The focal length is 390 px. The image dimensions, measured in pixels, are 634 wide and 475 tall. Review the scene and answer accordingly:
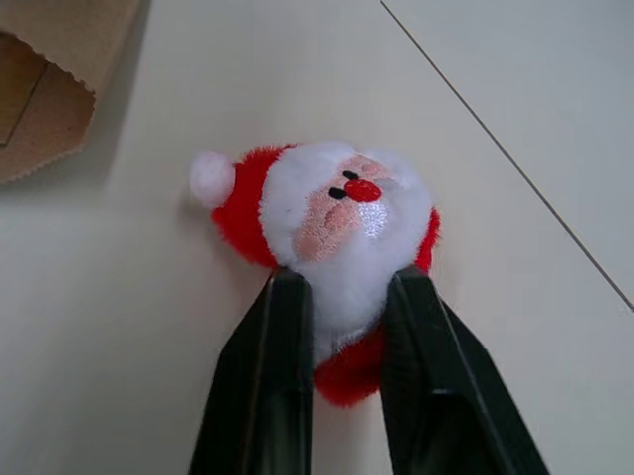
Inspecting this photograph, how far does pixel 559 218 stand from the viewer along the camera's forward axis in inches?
6.63

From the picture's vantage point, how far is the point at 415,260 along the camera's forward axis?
0.09m

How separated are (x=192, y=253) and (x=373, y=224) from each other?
6.2 cm

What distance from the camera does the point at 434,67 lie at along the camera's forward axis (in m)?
0.21

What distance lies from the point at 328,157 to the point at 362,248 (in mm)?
32

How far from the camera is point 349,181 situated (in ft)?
0.31

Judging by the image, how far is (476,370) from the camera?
6.3 cm

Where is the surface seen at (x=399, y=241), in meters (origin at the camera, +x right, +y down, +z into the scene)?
(0.019, 0.001, 0.087)

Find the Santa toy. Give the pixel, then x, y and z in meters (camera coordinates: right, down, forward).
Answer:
(327, 223), at (0.003, -0.003, 0.086)

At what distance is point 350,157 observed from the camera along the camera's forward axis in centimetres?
10.4

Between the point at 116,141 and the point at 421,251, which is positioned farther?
the point at 116,141

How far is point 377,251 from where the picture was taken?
0.08 m

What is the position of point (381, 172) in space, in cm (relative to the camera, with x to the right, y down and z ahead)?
(1.8, -1.7, 10.1)

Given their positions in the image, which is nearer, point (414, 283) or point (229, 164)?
point (414, 283)

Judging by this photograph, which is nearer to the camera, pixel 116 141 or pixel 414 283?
pixel 414 283

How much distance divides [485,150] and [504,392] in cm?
14.7

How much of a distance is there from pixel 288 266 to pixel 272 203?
18 millimetres

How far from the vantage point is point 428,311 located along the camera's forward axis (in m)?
0.07
